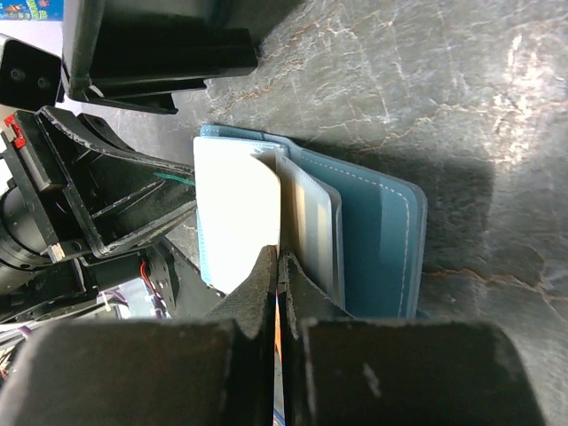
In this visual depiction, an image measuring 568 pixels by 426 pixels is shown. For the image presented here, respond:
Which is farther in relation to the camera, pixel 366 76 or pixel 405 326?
pixel 366 76

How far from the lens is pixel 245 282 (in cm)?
10.3

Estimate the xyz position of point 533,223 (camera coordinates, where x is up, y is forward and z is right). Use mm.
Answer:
(-2, 89, 65)

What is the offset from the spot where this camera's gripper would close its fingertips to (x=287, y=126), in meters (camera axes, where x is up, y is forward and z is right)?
(0.057, 0.007, 0.005)

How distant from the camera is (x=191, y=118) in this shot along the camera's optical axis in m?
0.234

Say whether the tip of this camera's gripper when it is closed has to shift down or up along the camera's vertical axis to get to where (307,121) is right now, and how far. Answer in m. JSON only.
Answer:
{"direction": "up", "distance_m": 0.056}

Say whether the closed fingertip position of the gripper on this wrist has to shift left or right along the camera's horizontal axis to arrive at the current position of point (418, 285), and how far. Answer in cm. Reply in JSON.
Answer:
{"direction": "right", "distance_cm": 4.7}

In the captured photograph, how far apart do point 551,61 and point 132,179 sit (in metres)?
0.206

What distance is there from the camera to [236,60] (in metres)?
0.145

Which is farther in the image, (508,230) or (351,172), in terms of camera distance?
(351,172)

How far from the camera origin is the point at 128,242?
0.207 metres

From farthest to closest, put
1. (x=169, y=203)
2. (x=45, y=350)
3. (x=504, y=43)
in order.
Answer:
(x=169, y=203) > (x=504, y=43) > (x=45, y=350)

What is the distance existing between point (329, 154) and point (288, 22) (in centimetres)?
5.5

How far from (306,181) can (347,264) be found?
36 millimetres

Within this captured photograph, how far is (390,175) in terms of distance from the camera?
4.51 inches

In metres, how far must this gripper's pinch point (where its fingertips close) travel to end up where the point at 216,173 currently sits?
0.068

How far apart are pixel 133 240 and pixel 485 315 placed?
0.606ft

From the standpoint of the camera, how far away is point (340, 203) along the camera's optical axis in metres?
0.119

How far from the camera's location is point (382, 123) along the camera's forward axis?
0.117 metres

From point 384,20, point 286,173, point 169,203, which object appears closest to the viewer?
point 384,20

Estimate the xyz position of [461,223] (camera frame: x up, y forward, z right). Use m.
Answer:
(-0.003, 0.105, 0.054)

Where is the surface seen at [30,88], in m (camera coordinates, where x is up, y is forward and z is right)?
(0.087, 0.237, -0.174)

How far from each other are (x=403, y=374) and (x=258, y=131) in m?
0.157

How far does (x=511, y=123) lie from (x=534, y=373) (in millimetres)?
71

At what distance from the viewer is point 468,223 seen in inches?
4.05

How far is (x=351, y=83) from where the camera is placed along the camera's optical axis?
12.2 cm
